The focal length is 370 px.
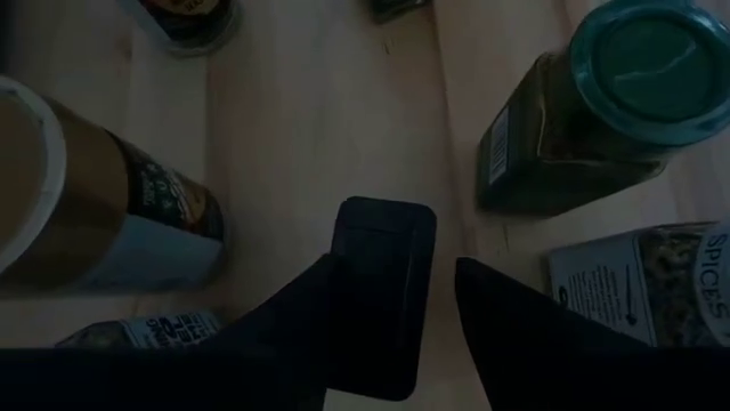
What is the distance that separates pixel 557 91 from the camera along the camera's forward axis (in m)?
0.108

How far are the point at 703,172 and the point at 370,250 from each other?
0.672 ft

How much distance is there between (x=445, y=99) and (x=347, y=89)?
0.056 metres

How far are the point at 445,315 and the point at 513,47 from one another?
159mm

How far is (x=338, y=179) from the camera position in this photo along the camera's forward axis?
0.203 m

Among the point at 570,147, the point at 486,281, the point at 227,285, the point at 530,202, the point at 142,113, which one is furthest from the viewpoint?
the point at 142,113

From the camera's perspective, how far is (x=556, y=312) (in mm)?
71

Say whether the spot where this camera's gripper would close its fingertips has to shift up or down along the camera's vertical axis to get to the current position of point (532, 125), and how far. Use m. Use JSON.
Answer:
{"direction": "up", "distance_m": 0.046}

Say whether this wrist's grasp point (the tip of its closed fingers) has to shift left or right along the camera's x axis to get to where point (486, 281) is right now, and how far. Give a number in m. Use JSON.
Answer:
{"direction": "right", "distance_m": 0.017}

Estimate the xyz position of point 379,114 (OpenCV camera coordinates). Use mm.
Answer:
(7, -52, 210)

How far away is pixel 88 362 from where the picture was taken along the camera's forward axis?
35 mm

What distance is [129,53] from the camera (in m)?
0.223

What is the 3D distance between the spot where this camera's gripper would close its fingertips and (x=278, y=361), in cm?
5.8

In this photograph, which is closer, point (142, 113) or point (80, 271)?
point (80, 271)

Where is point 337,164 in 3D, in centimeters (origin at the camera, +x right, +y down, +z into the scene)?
(-1.6, -2.3, 20.5)

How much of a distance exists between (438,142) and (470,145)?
0.058 feet

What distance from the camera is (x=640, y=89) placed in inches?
3.78

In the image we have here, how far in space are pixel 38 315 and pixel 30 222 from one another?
0.147 metres

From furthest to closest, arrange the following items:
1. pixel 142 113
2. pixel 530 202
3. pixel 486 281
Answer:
pixel 142 113
pixel 530 202
pixel 486 281

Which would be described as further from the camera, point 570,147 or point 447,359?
point 447,359

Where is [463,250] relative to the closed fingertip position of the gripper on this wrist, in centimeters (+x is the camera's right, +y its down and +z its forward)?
(4.0, 0.4, 8.4)

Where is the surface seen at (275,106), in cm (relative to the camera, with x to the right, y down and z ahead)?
(-5.2, -5.8, 21.3)

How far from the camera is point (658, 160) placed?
107mm

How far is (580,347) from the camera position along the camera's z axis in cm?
5.8

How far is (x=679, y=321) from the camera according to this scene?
10.4 cm

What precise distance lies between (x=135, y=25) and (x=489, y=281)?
0.256 m
